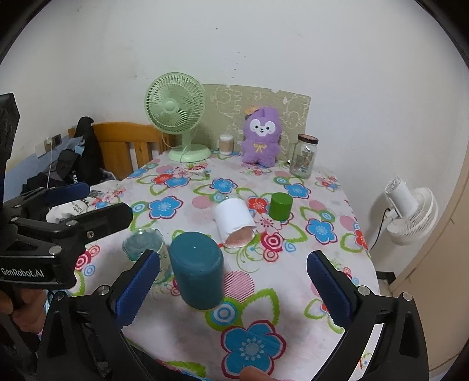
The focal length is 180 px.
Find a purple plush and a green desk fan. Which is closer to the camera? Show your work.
Purple plush: at (263, 129), depth ≈ 59.5 cm
Green desk fan: at (175, 98), depth ≈ 47.6 cm
Compare the depths: 47.6 < 59.5
Answer: green desk fan
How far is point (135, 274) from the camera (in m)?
0.078
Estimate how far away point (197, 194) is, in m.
0.464
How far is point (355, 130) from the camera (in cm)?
56.5
